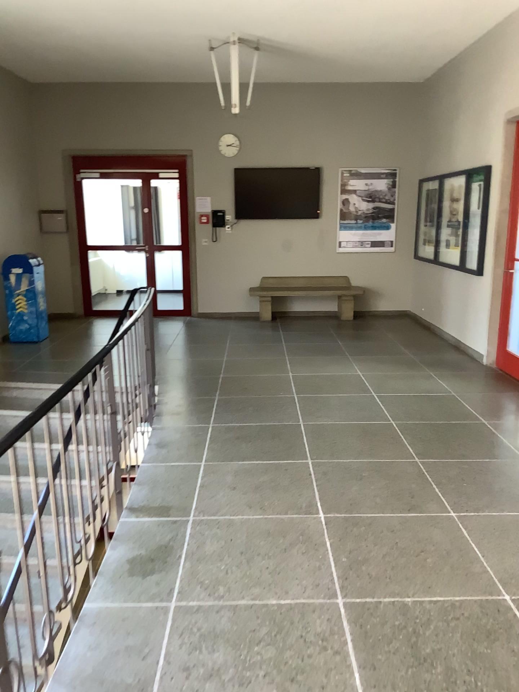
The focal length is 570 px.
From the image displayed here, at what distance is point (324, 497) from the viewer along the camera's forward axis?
10.5 ft

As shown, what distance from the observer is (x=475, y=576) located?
98.0 inches

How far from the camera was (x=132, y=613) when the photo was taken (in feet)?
7.51

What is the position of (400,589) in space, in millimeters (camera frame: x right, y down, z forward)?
(595, 1054, 2414)

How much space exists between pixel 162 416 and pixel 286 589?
234 centimetres

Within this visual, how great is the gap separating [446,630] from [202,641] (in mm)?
920

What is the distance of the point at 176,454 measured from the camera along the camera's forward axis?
3.84 meters

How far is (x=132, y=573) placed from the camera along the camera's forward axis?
2.56m

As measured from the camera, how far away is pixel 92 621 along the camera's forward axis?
88.2 inches

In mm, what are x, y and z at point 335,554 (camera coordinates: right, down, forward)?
(357, 1003, 2672)

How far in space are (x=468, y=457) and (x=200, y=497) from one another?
5.68 ft

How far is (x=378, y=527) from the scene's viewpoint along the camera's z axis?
9.45ft

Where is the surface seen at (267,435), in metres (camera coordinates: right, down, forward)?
(0.07, 0.70, 4.14)

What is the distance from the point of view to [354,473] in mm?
3488

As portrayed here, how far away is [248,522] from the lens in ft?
9.76
